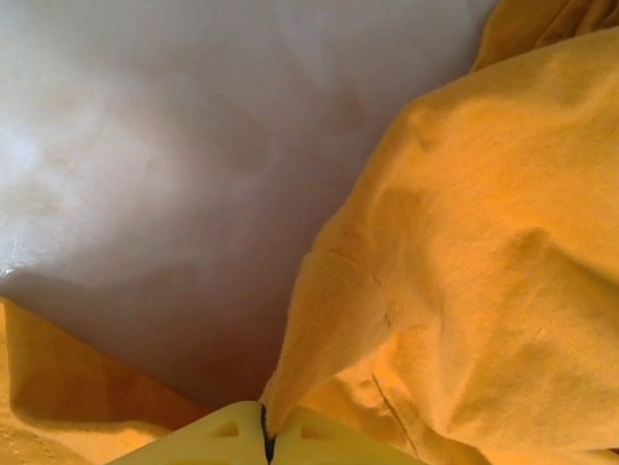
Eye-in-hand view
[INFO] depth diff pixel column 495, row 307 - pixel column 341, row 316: 4cm
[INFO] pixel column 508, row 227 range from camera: 14cm
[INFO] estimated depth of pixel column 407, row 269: 14cm
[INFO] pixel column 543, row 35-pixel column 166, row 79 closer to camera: Pixel column 166, row 79
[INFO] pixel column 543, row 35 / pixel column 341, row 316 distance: 9cm
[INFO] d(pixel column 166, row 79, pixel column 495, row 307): 10cm
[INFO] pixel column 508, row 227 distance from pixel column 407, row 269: 3cm
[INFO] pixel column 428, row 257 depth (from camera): 14cm
